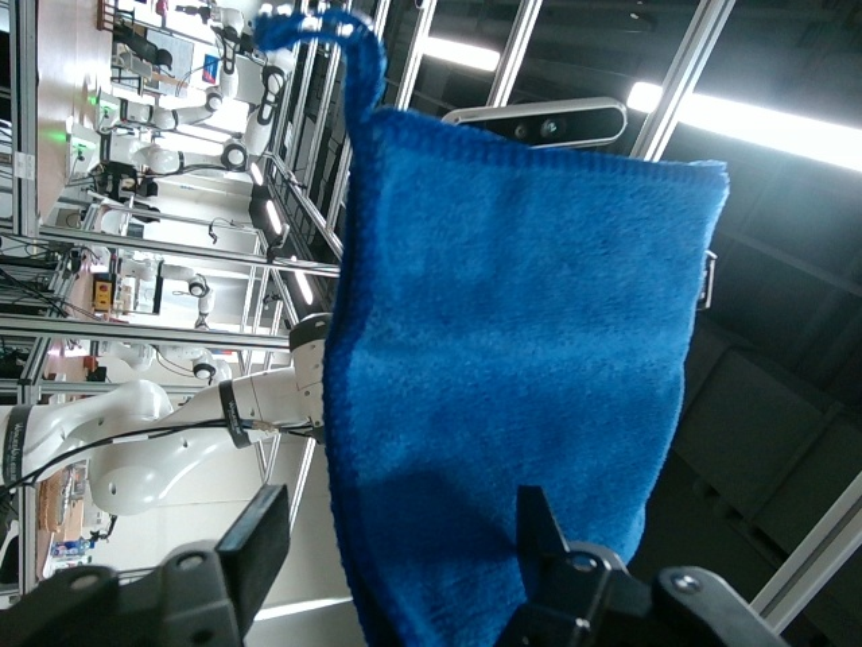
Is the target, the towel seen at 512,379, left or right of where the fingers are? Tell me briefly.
Right, judging by the image.
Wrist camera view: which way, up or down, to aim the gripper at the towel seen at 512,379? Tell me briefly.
Up, in its own frame.
